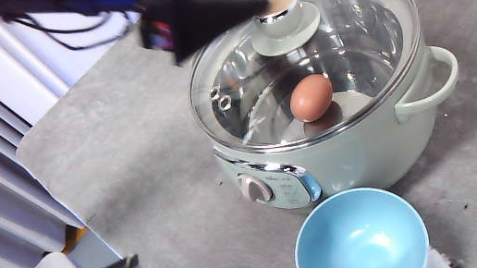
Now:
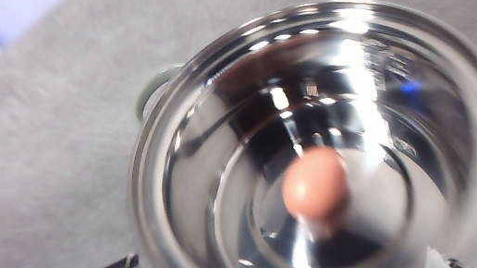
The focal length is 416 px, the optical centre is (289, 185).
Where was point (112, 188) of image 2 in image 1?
[175, 145]
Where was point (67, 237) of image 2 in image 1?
[146, 180]
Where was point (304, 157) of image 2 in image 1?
[303, 82]
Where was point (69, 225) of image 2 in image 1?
[147, 172]
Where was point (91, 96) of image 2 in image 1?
[155, 90]
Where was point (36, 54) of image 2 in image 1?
[112, 70]
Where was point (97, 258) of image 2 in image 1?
[169, 189]
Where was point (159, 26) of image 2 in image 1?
hidden
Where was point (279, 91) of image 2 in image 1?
[284, 45]
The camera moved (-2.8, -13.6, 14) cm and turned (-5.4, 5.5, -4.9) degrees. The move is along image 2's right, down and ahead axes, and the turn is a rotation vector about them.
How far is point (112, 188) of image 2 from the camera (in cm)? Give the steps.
In image 1: (175, 145)
Lens distortion: small
With the camera's turn undone = (175, 145) rotated by (5.4, -5.5, 4.9) degrees = (134, 91)
Disparity in y = 91 - 188 = -97 px
Pixels from centre = 91 - 185 = -94 px
Depth = (focal length × move down - pixels from centre × move ahead) / disparity = (416 × (-13.6) - (-94) × 14) / (-97) = (-5657.6 - (-1316)) / (-97) = -4341.6 / (-97) = 44.8 cm
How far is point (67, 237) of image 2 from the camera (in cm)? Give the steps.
In image 1: (146, 180)
Lens distortion: small
With the camera's turn undone = (146, 180) rotated by (5.4, -5.5, 4.9) degrees = (101, 125)
Disparity in y = 125 - 237 = -112 px
Pixels from centre = 125 - 185 = -60 px
Depth = (focal length × move down - pixels from centre × move ahead) / disparity = (416 × (-13.6) - (-60) × 14) / (-112) = (-5657.6 - (-840)) / (-112) = -4817.6 / (-112) = 43.0 cm
